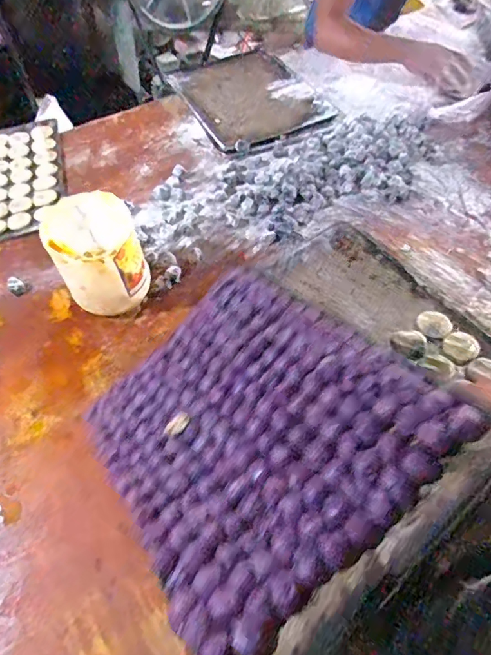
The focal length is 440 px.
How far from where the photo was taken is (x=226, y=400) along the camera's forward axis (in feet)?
1.75

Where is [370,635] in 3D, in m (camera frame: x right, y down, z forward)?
(0.096, 0.238, 0.343)

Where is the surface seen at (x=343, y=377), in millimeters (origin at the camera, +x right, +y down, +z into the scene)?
(101, 52, 460)

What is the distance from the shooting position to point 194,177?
3.437ft

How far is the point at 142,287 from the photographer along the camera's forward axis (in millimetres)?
789

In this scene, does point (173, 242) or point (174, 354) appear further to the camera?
point (173, 242)

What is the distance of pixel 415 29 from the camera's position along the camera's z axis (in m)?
1.44

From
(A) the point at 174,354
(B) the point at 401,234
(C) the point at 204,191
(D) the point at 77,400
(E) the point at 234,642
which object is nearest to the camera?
(E) the point at 234,642

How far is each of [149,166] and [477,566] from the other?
103.8 centimetres

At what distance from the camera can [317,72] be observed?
1288 millimetres

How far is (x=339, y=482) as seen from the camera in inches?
16.32

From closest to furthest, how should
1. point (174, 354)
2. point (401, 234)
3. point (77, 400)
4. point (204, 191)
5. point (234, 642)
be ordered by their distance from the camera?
point (234, 642)
point (174, 354)
point (77, 400)
point (401, 234)
point (204, 191)

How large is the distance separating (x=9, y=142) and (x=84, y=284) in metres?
0.70

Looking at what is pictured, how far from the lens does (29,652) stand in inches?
22.42

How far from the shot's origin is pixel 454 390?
0.41m

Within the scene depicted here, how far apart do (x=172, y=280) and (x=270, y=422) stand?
452 mm

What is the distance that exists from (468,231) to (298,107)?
22.97 inches

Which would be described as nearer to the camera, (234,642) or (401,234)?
(234,642)

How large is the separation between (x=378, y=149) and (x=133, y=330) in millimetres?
715

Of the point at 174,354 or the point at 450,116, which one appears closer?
the point at 174,354

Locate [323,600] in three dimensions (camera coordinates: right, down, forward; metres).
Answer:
(0.064, 0.223, 0.364)

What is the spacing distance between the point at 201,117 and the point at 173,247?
46.7cm

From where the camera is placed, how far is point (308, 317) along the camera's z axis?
540 millimetres
